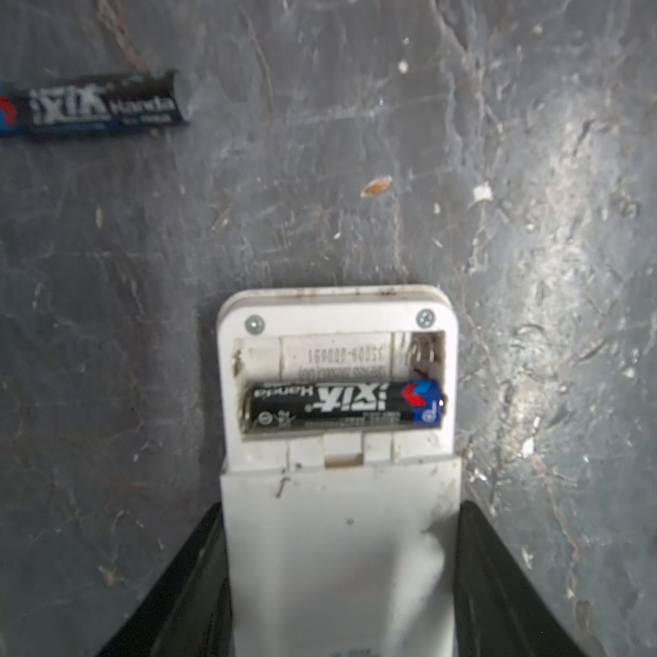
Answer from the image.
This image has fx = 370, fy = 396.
sensor-to-detached white battery cover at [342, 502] distance ... 8.3 centimetres
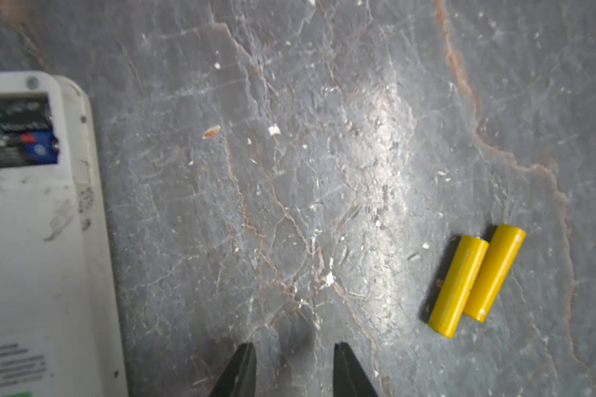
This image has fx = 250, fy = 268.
sensor-to-battery at [13, 112] distance ... 8.1 centimetres
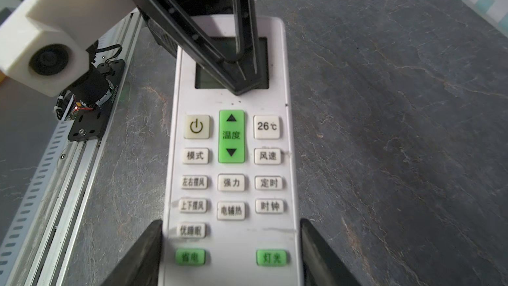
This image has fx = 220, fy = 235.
sensor-to-white remote control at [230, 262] distance ... 7.7 centimetres
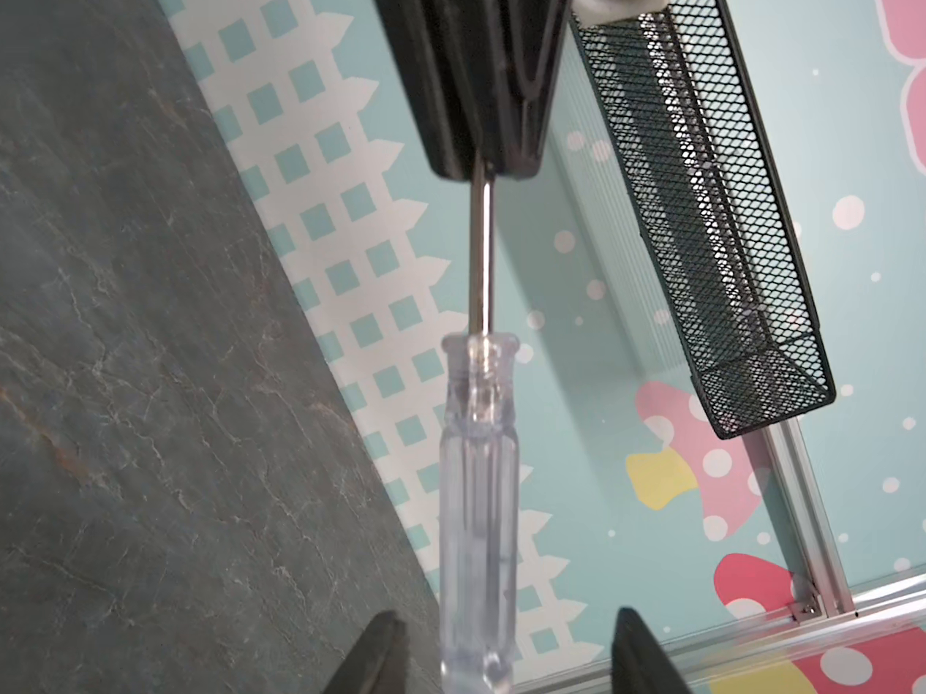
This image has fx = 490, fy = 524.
sensor-to-screwdriver distance ... 9.0 centimetres
